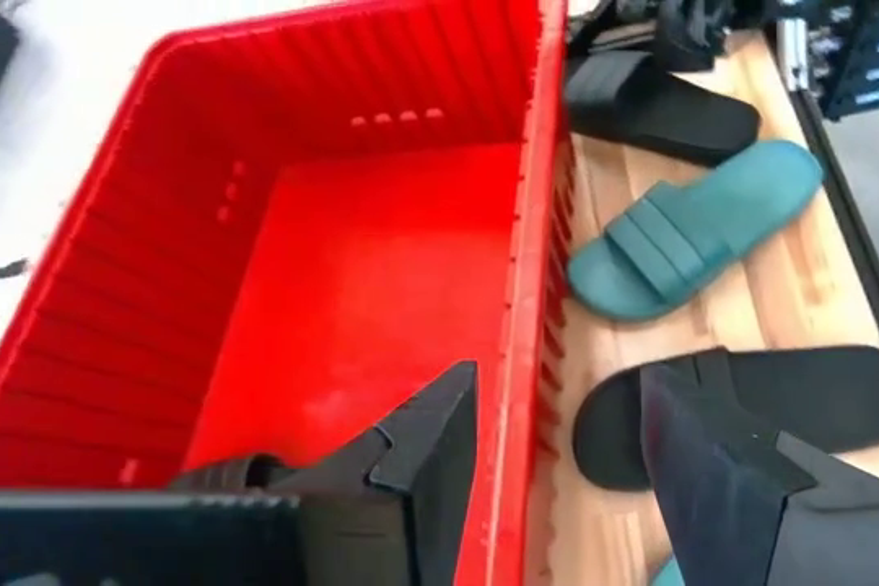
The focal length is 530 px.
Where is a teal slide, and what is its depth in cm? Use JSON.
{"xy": [687, 230], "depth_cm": 49.0}
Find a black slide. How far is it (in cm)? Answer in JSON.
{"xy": [640, 108], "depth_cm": 58.0}
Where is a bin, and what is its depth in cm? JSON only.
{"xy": [308, 251], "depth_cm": 62.8}
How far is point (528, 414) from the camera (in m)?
0.297
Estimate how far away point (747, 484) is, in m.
0.065
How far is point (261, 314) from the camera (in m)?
0.605
